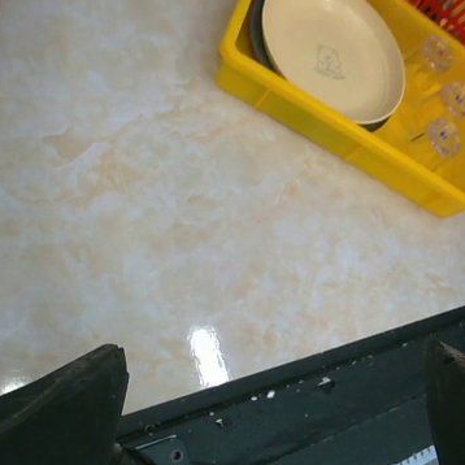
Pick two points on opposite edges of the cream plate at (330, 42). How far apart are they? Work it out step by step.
True size ~ 19.7 cm
Opposite edges: (265, 1), (403, 87)
Size in the image = sqrt((403 - 265)**2 + (87 - 1)**2) = 163 px
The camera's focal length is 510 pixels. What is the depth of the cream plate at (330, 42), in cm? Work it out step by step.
Depth = focal length * true size / size in the image = 510 * 19.7 / 163 = 61.6 cm
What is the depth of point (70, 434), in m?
0.109
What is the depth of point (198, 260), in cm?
48.3
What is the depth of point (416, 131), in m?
0.680
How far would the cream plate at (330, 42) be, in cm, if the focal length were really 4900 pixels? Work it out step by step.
Depth = focal length * true size / size in the image = 4900 * 19.7 / 163 = 592.2 cm
